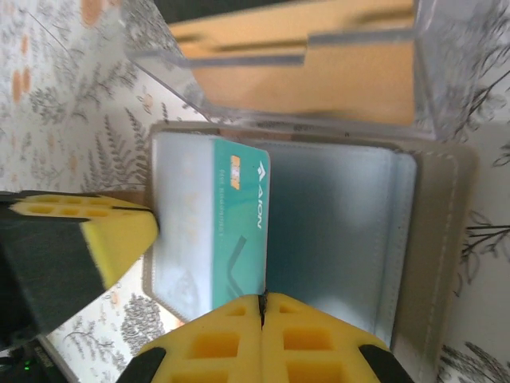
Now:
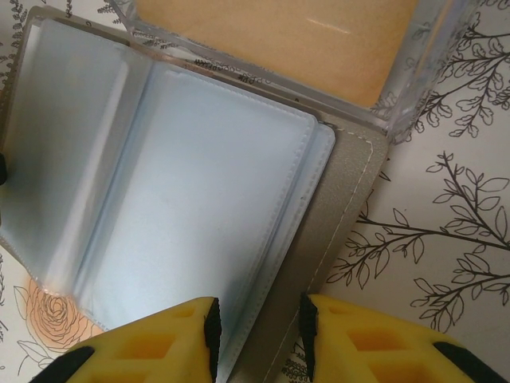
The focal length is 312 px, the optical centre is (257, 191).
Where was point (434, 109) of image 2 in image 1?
[484, 103]
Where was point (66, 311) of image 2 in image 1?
hidden
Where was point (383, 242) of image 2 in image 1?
[468, 245]
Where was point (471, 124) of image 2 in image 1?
out of view
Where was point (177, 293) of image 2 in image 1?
hidden
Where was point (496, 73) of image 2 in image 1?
out of view
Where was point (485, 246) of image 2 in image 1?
out of view
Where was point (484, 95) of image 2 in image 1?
out of view
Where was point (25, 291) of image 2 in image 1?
hidden
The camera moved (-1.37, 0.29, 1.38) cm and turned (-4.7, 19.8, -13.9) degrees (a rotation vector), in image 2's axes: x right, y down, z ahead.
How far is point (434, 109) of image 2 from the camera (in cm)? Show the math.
Same point in image 1: (484, 103)
Lens distortion: small
Corrected for the turn = (484, 103) rotated by (4.7, -19.8, 13.9) degrees = (365, 129)
Parallax in x = 365 - 434 = -69 px
Pixels from centre = 365 - 257 = 108 px
Depth = (focal length * move right - pixels from centre * move ahead) / parallax = (312 * (-1.37) - 108 * 1.38) / (-69) = (-427.44 - 149.04) / (-69) = -576.48 / (-69) = 8.4 cm
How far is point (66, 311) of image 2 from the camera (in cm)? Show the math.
Same point in image 1: hidden, so can't triangulate
Estimated depth ~ 13.0 cm
